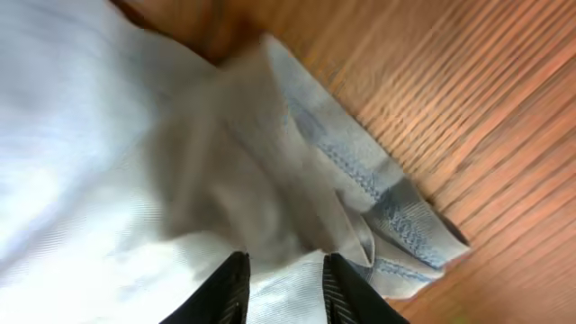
what is distance of the shirt at pixel [135, 135] to the camera
Round it. approx. 9 cm
Judging by depth only, is the spot at [186, 157] nearer to the viewer than the spot at [454, 282]? yep
Depth estimate for the stitched hem at pixel [378, 189], please. Round it. approx. 11 cm
depth check: the spot at [473, 302] vs the spot at [533, 48], which is farther the spot at [473, 302]
Work out how far the spot at [498, 207] is from the camera's viewpoint. Round it. approx. 12 cm
Depth to the spot at [41, 167], please. Round it. approx. 10 cm
